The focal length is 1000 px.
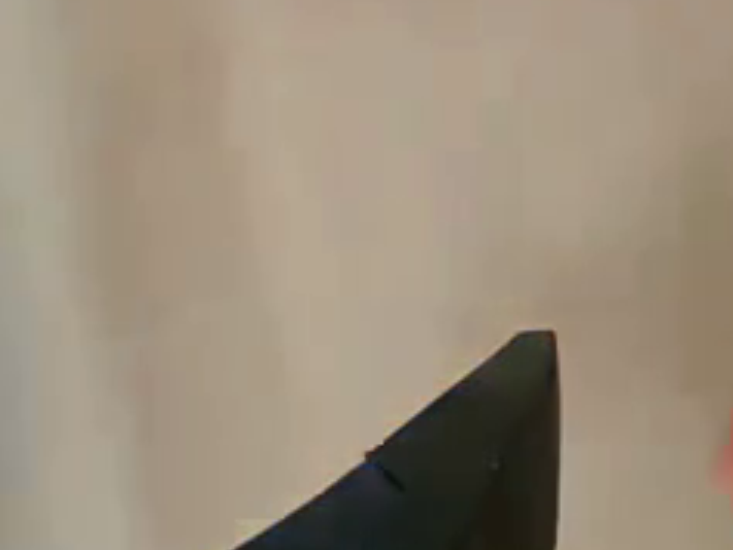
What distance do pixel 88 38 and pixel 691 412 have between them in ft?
0.559

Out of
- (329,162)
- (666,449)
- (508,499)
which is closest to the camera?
(508,499)

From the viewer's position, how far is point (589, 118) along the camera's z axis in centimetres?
22.5

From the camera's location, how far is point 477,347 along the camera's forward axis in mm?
236

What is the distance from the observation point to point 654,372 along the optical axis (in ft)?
0.734

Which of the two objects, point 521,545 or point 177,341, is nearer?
point 521,545

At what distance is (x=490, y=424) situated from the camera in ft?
0.269

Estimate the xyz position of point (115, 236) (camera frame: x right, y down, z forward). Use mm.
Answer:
(-59, -10, 262)

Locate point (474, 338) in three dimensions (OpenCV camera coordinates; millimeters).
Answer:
(26, 15, 236)

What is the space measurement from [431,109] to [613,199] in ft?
0.156

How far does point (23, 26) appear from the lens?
0.872 feet

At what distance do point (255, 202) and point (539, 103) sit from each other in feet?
0.237

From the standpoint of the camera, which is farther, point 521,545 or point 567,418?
point 567,418

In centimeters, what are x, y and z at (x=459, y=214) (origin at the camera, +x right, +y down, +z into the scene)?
(2.2, -1.4, 23.6)

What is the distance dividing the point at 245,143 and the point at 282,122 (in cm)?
1.1

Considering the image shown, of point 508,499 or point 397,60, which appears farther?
point 397,60

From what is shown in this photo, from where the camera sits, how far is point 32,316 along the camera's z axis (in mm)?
270

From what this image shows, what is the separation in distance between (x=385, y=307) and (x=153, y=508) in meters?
0.076

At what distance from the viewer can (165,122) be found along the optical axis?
0.256 m

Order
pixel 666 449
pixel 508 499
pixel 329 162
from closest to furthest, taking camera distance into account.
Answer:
pixel 508 499 < pixel 666 449 < pixel 329 162

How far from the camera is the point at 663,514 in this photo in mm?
225

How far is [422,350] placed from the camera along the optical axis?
24.0 cm

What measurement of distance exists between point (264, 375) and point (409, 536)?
189mm
